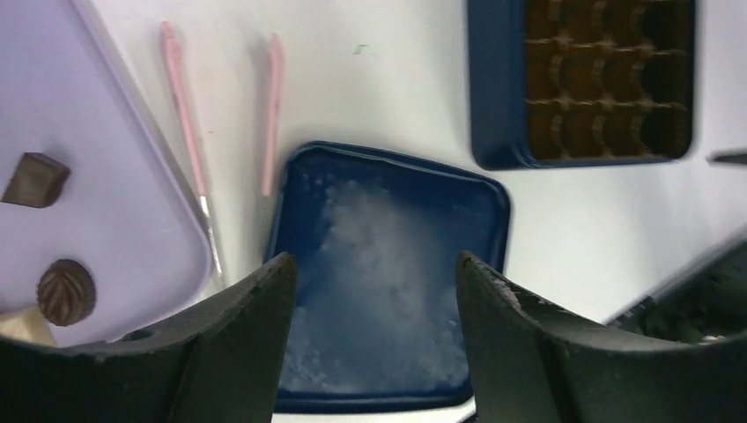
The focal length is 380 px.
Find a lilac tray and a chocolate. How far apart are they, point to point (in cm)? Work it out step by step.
Lilac tray: at (120, 225), depth ≈ 22.3 cm
Chocolate: at (66, 290), depth ≈ 20.3 cm
Offset across the image ≈ 3.8 cm
Depth offset = 22.3 - 20.3 = 2.0 cm
Total distance = √(offset across the image² + depth offset²) = √(3.8² + 2.0²) = 4.3 cm
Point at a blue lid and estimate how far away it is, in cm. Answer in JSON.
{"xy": [382, 211], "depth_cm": 28.2}
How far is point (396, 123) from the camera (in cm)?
28.4
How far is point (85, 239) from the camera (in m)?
0.217
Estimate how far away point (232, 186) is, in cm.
24.6
